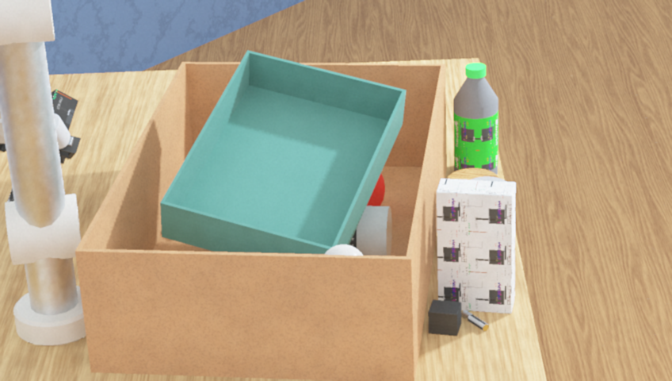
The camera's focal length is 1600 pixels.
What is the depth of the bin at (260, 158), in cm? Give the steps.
Real size ≈ 24.3 cm
Edges: (195, 142), (374, 186)
Size in the image = √((374 - 195)² + (186 - 142)²) = 184 px
Depth = focal length · real size / size in the image = 1600 · 24.3 / 184 = 211.3 cm
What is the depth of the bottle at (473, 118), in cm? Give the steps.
Real size ≈ 6.4 cm
Edges: (453, 118), (497, 118)
Size in the image = 497 - 453 = 44 px
Depth = focal length · real size / size in the image = 1600 · 6.4 / 44 = 232.7 cm
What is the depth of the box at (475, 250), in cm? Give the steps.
Real size ≈ 17.4 cm
Edges: (475, 180), (475, 310)
Size in the image = 310 - 180 = 130 px
Depth = focal length · real size / size in the image = 1600 · 17.4 / 130 = 214.2 cm
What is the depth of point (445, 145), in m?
2.41
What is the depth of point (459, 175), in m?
2.21
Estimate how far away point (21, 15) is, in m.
1.79
